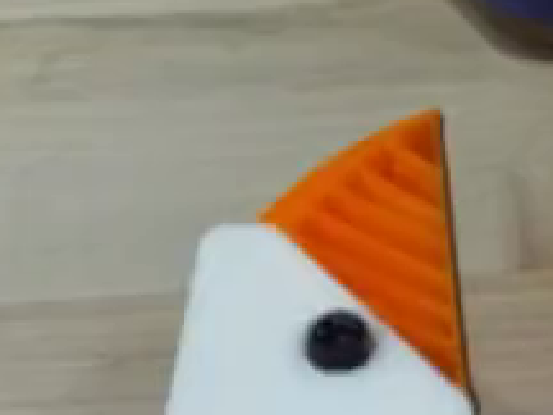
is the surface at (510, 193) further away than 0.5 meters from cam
Nope.
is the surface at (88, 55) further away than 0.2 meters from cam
Yep.
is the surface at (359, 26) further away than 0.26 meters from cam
Yep.
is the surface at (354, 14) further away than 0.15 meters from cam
Yep.
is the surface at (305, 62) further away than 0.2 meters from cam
Yep.
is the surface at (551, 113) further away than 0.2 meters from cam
Yep.
